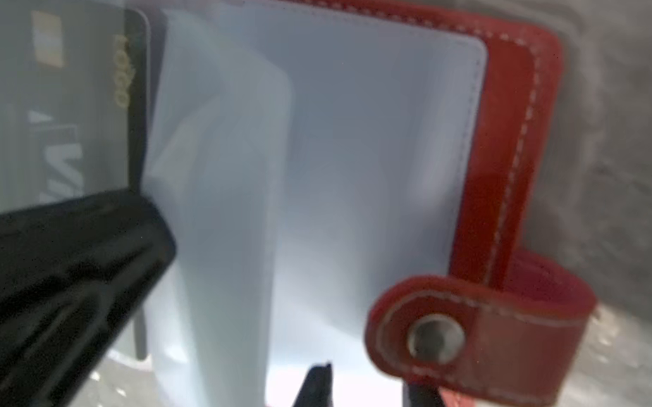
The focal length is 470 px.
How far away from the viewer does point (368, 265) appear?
106 mm

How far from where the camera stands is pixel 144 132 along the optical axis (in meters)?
0.117

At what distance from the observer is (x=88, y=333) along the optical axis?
99mm

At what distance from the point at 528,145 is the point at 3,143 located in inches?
5.64

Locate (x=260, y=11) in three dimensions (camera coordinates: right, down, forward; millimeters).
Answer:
(-13, -37, 94)

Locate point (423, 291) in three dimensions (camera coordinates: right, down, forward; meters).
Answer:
(0.017, 0.014, 0.084)

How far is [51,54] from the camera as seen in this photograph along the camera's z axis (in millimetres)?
123

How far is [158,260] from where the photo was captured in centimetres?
11.1

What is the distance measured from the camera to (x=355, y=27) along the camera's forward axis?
3.45 inches

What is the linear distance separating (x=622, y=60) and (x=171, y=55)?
90 millimetres

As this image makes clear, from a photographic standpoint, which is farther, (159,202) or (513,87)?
(159,202)

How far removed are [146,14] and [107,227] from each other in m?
0.045

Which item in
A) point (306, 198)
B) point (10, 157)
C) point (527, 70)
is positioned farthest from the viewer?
point (10, 157)

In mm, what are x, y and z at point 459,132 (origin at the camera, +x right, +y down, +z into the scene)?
(26, -13, 88)

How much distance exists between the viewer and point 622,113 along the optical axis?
0.255 ft

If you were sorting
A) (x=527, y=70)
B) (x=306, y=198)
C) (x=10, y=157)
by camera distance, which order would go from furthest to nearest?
(x=10, y=157) → (x=306, y=198) → (x=527, y=70)

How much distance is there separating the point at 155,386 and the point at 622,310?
0.132 m

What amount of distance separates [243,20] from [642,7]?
0.242 feet

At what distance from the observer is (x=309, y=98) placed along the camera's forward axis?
96 mm

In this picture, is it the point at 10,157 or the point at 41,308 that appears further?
the point at 10,157

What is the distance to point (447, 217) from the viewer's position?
0.312 ft

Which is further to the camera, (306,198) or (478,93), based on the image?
(306,198)

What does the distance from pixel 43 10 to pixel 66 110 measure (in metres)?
0.024
